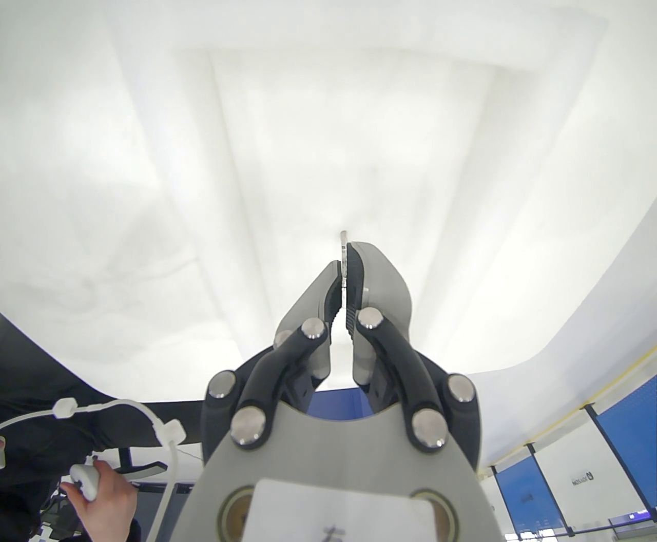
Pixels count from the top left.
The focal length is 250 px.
From the viewpoint of this photo, the shallow white tray @ [154, 128] is 123 millimetres away.
Going straight from the spot at [466, 219] to the spot at [457, 399] covers 141 millimetres.
From the lens, the spot at [232, 283] is about 195 millimetres away.
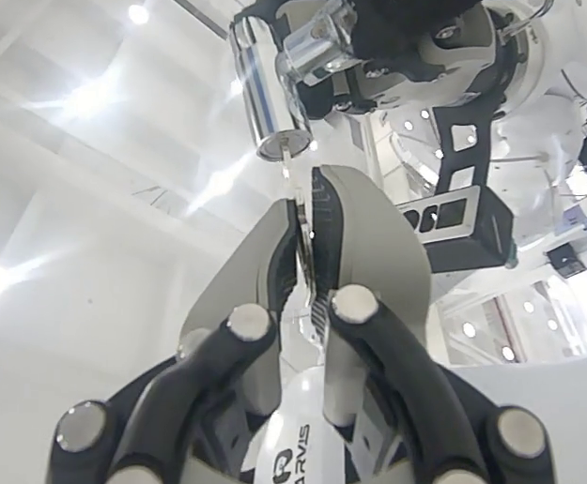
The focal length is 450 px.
From the viewpoint of this photo, the spot at [213, 89] is 5114 millimetres away.
Going straight from the spot at [415, 94] to the chrome cylinder @ [265, 87] covers 118 millimetres.
From the lens, the spot at [415, 94] is about 235 millimetres away.
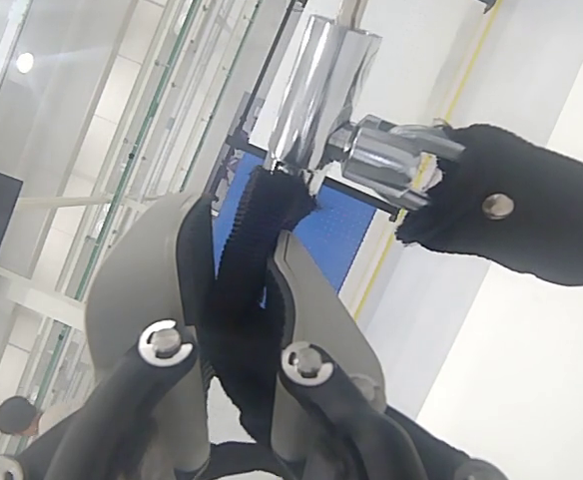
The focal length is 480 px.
From the viewpoint of this photo, the chrome cylinder @ [314, 89] is 114 millimetres away.
Going straight from the spot at [478, 71] to the spot at [100, 228] covers 3748 millimetres.
From the lens, the spot at [431, 27] is about 3201 millimetres away.
